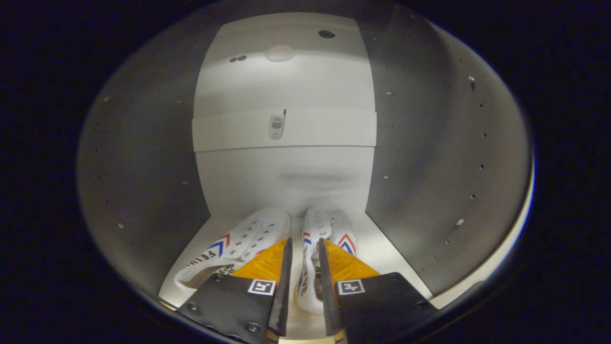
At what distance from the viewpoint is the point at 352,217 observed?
0.303 m

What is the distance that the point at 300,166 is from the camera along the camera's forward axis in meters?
0.272

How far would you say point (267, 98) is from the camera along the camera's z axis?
22.7 centimetres

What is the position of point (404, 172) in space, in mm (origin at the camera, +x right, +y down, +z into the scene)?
(131, -9, 187)

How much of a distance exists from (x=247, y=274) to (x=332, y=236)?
0.141m

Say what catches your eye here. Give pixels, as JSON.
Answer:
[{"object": "cabinet", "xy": [143, 157]}]

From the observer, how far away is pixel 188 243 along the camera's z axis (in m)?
0.184

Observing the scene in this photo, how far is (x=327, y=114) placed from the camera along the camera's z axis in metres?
0.246

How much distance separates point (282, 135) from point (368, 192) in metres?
0.210

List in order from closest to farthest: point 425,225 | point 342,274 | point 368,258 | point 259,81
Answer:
point 342,274
point 425,225
point 368,258
point 259,81

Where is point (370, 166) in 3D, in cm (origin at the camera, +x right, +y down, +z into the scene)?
(11.7, -2.6, 28.6)

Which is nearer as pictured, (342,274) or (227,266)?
(342,274)

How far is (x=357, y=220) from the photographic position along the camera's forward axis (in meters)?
0.293

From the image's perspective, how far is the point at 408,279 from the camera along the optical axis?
0.406 feet

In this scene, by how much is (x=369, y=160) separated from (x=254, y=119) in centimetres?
22.6

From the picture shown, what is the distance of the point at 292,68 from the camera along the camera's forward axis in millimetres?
214

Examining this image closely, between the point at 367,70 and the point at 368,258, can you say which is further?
the point at 367,70

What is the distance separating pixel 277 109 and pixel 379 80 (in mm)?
194
